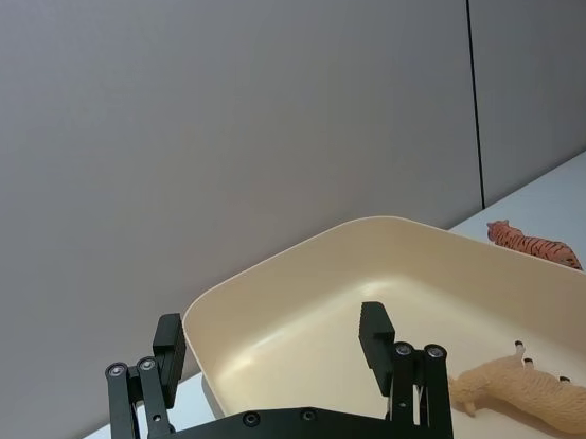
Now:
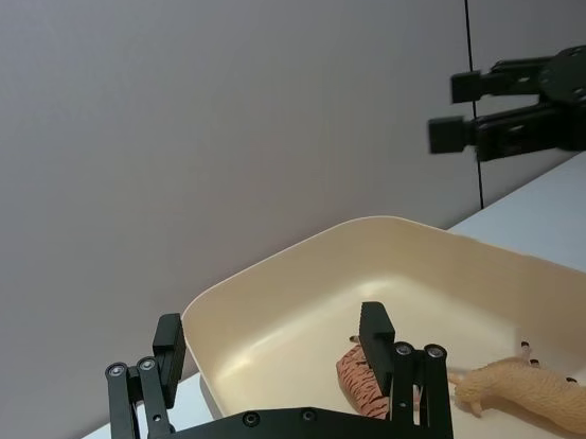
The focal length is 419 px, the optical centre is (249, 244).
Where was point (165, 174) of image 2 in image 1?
[167, 174]
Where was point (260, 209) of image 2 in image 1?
[261, 209]
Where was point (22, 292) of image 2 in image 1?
[24, 291]
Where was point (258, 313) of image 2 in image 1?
[259, 313]
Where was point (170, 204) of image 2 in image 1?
[171, 203]
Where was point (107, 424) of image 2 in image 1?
[107, 424]
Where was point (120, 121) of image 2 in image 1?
[122, 120]
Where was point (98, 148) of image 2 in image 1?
[99, 148]
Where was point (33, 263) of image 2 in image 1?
[34, 263]
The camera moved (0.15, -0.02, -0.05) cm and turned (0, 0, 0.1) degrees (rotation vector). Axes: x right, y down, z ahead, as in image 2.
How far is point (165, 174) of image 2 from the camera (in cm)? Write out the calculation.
Same point in image 1: (167, 174)
Lens distortion: small
With the camera's turn undone = (167, 174) rotated by (0, 0, -0.1) degrees = (167, 174)
Shift in x = 167 − 165 = 2 px, too small to triangulate
Estimated depth ≈ 34.8 cm
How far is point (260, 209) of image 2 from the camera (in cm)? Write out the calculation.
Same point in image 1: (261, 209)
Lens distortion: small
With the camera's turn undone = (261, 209) rotated by (0, 0, -0.1) degrees = (261, 209)
Shift in x = 261 − 260 = 1 px, too small to triangulate
Estimated depth ≈ 40.2 cm
